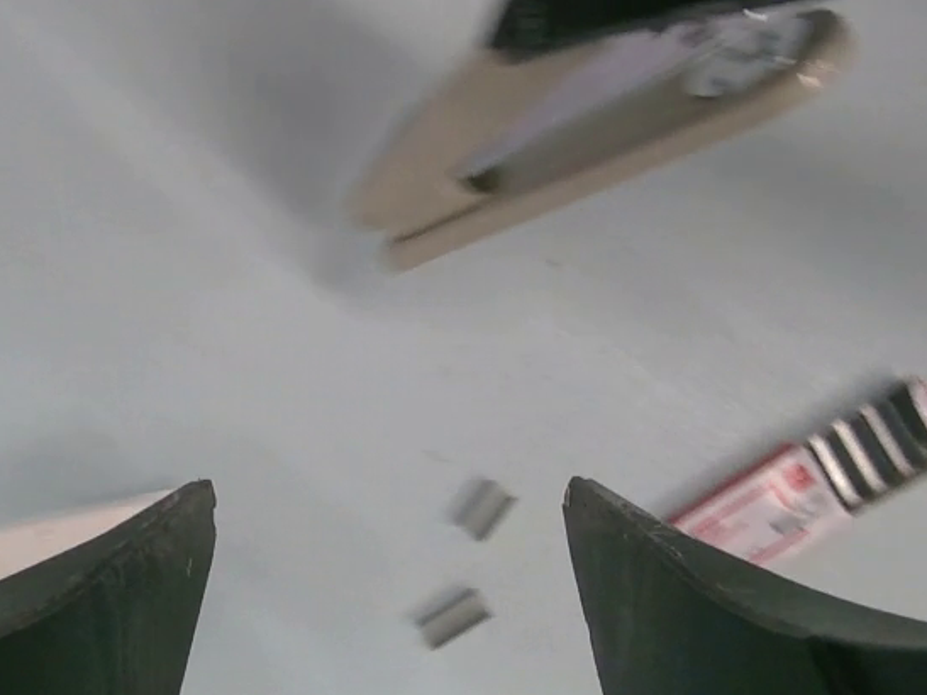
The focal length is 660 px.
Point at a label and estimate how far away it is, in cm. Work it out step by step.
Pixel: (780, 507)
Opposite edges: (736, 479), (782, 554)
Span in pixels = √((782 − 736)² + (554 − 479)²) = 88 px
Physical span ≈ 3.7 cm
Distance from the camera = focal length × physical span / span in pixels = 660 × 3.7 / 88 = 27.8 cm
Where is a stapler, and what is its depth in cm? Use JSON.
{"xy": [587, 92], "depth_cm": 18.7}
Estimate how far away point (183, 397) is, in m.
0.310
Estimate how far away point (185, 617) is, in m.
0.132
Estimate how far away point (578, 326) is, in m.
0.306
